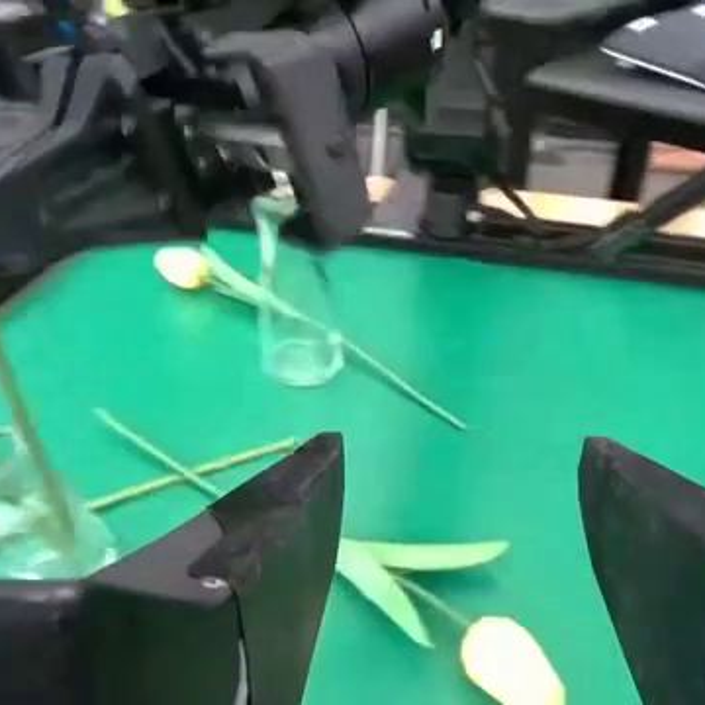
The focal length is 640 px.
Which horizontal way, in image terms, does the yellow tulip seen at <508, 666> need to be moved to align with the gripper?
left
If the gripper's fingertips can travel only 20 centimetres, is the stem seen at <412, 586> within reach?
no
